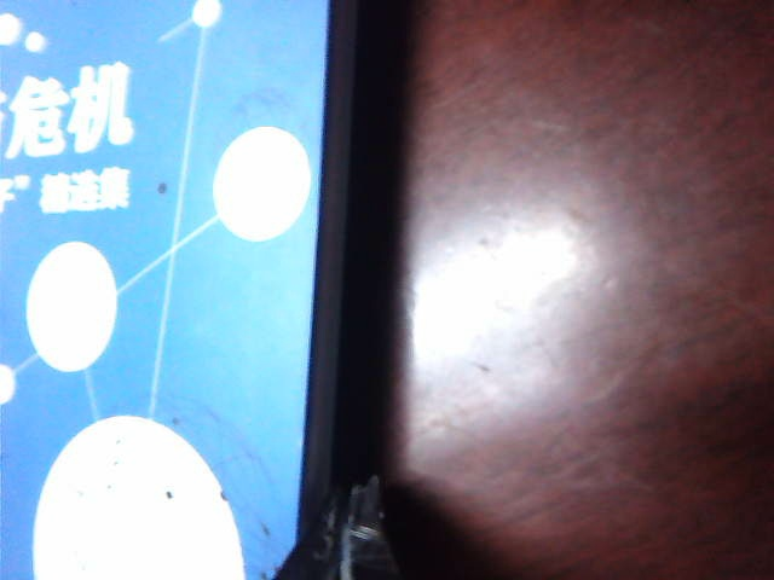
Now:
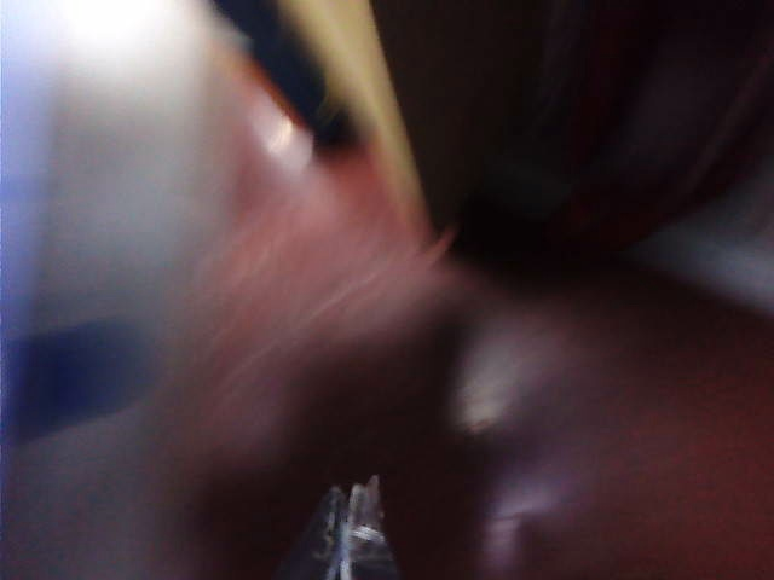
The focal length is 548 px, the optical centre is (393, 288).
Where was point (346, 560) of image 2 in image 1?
on the gripper
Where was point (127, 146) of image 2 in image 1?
out of view
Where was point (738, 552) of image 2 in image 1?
out of view
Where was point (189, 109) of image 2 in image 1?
out of view
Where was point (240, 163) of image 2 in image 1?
out of view
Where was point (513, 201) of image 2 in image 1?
out of view
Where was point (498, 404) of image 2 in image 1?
[584, 239]
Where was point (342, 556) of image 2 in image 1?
on the gripper
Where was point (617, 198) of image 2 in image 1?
out of view
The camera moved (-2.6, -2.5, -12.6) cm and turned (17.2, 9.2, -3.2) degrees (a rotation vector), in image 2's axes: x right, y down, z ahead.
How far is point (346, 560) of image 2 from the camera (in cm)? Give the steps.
Same point in image 1: it moves with the camera, so can't triangulate
Depth ~ 8.2 cm
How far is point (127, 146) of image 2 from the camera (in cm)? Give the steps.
Same point in image 1: out of view, so can't triangulate
Depth ~ 36.9 cm
